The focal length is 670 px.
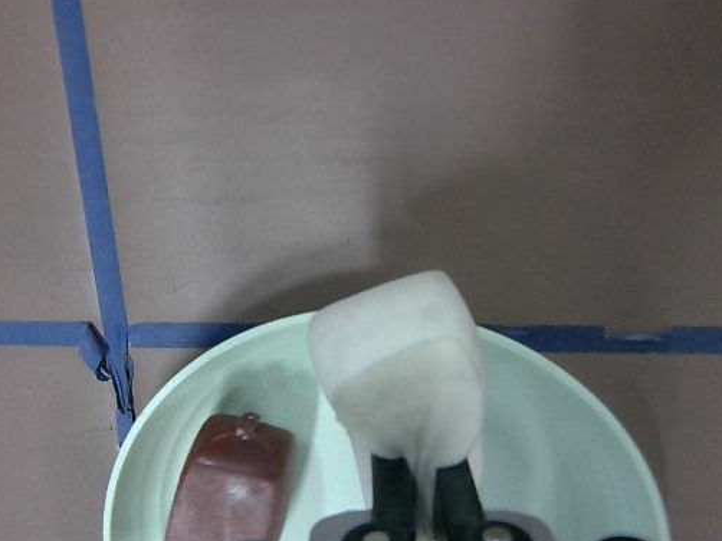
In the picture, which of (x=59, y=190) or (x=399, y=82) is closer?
(x=399, y=82)

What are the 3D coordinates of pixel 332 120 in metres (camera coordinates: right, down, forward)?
(-0.010, -0.052, 0.229)

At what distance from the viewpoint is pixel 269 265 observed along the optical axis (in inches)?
9.87

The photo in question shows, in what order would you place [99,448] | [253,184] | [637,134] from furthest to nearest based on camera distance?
[99,448] > [253,184] > [637,134]

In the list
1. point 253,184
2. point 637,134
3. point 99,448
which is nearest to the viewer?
point 637,134

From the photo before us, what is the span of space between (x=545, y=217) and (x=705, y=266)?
0.058 m

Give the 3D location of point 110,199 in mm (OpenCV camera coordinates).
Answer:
(-93, -26, 249)

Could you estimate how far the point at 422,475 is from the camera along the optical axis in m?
0.148

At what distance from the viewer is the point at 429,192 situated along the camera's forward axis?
23.4cm

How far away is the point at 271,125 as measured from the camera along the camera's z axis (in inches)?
9.16

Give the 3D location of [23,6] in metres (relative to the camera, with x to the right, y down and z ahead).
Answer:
(-0.115, -0.090, 0.228)

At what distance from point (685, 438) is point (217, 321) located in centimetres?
18.3

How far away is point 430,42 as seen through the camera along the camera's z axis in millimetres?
216

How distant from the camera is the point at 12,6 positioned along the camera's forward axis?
0.749 feet

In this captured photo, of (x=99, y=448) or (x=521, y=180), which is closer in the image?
(x=521, y=180)

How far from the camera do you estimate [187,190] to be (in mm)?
244

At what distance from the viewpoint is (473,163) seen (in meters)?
0.229

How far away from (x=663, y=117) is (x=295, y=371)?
155mm

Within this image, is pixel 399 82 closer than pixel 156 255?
Yes

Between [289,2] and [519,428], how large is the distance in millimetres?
170

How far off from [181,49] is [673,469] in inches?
9.38

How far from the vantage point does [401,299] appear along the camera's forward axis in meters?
0.167

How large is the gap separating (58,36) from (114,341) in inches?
4.55
